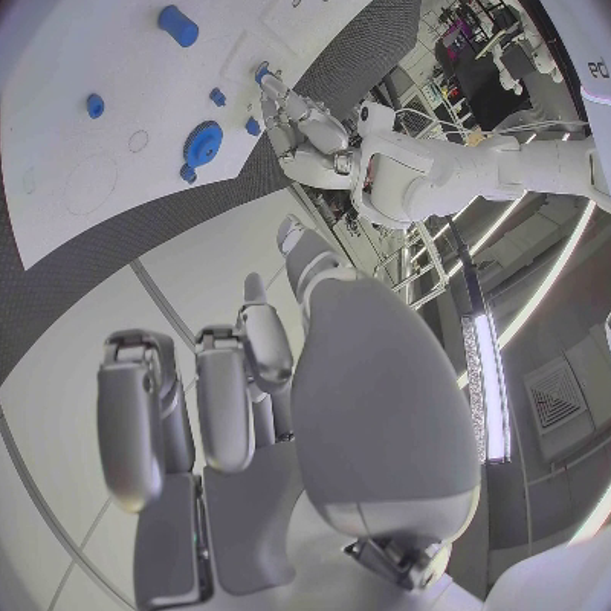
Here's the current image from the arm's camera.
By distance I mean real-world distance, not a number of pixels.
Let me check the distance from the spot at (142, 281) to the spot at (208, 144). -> 921 mm
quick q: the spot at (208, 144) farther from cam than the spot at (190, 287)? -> no
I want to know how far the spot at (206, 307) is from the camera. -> 1077 mm
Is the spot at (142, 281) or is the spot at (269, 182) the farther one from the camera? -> the spot at (142, 281)
